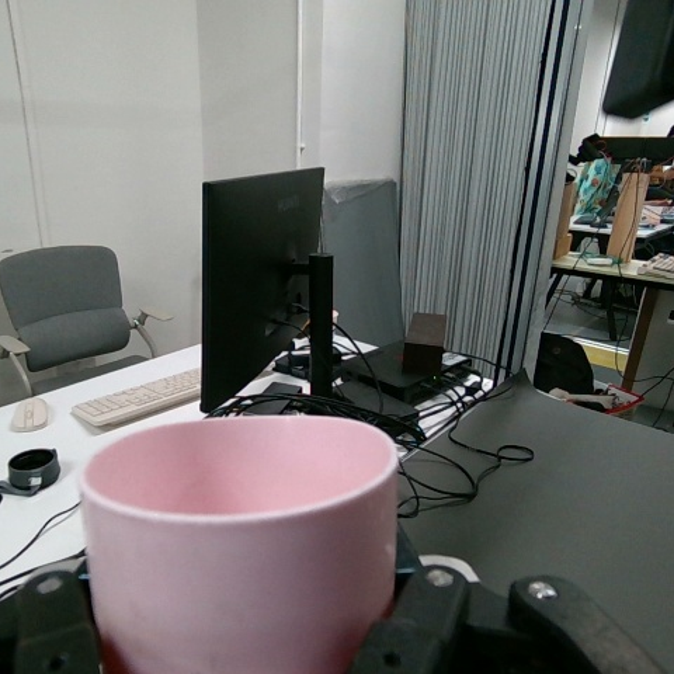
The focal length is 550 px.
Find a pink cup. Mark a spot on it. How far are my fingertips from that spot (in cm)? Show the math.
Where the fingertips would meet: pixel (262, 548), depth ≈ 16.4 cm
Pink cup: pixel (243, 542), depth ≈ 9.6 cm
Forward = object depth - fingertip depth = 9.6 - 16.4 = -6.8 cm
Right of the fingertips ≈ 0.1 cm
Down from the fingertips ≈ -2.7 cm
Total distance = √(forward² + right² + down²) = √((-6.8)² + 0.1² + (-2.7)²) = 7.3 cm
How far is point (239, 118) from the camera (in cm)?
237.2
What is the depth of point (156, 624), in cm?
9.8
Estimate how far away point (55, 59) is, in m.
2.002
